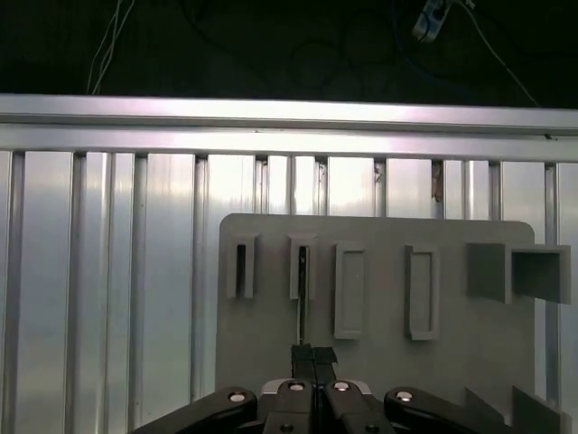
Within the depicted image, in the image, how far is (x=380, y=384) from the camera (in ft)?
0.746

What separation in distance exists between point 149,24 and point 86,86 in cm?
26.7

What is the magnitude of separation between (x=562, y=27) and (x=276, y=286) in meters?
1.421

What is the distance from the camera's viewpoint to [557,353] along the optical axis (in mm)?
241

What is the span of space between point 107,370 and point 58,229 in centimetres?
9.7

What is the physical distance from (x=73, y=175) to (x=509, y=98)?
1266 millimetres

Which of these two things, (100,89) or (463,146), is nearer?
(463,146)

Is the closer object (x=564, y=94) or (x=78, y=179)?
(x=78, y=179)

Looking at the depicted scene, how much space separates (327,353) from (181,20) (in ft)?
3.916

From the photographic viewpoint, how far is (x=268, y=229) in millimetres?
229

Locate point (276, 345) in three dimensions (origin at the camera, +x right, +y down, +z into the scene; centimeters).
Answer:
(-0.7, 7.8, 22.6)

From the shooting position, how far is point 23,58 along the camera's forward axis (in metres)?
1.063

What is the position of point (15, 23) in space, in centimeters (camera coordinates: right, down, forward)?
(-81.9, -59.8, 106.9)

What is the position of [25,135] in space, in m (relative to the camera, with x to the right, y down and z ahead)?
(-0.173, -0.057, 0.233)

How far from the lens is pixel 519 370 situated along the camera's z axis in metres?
0.230

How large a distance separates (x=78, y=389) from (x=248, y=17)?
3.704ft

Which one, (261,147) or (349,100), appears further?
(349,100)

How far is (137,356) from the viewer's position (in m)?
0.233

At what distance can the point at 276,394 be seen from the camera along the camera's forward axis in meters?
0.113

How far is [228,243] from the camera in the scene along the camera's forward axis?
20.6cm

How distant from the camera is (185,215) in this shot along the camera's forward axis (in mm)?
236
